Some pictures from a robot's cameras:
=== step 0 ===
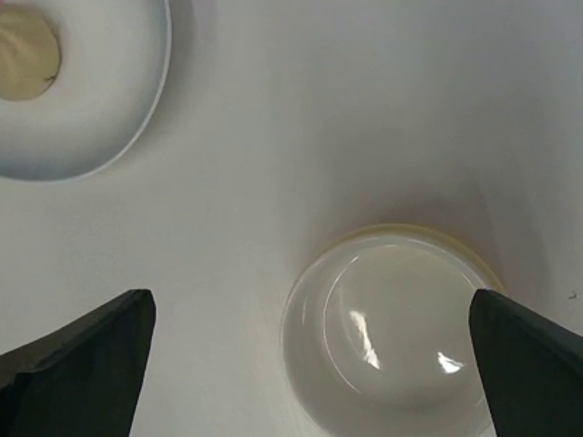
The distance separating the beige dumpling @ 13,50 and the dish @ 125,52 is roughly 2.6 inches.
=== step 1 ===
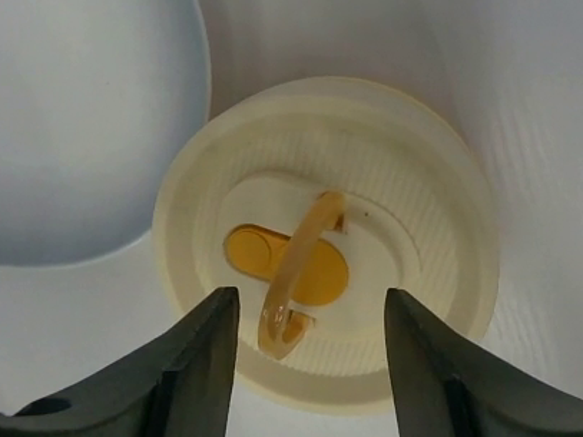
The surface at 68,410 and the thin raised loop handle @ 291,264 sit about 3.6 inches from each other.
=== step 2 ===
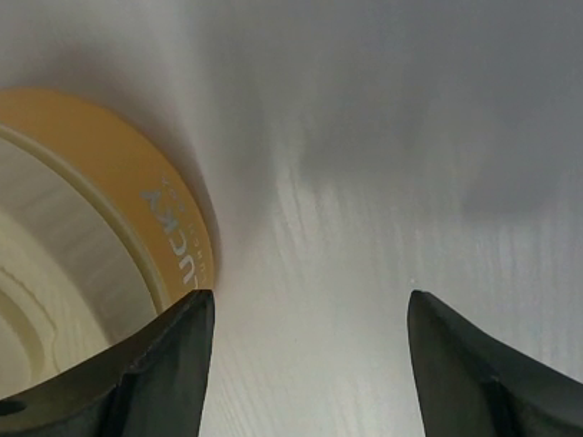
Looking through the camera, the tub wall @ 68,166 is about 5.9 inches away.
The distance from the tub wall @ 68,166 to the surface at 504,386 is 4.7 inches.
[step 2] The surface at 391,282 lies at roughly 7.2 inches from the camera.
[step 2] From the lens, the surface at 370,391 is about 8.2 inches away.
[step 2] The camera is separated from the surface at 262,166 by 7.0 inches.
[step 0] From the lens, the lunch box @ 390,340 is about 12.2 inches away.
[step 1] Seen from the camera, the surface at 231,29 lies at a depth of 9.1 inches.
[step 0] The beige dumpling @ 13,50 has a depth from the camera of 13.7 inches.
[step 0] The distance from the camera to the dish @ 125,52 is 14.0 inches.
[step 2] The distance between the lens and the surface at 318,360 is 8.2 inches.
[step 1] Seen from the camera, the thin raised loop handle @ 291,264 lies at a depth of 6.3 inches.
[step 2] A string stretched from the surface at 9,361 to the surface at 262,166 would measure 3.6 inches.
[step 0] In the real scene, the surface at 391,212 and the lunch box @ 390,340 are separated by 2.8 inches, point to point.
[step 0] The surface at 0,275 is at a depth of 15.9 inches.
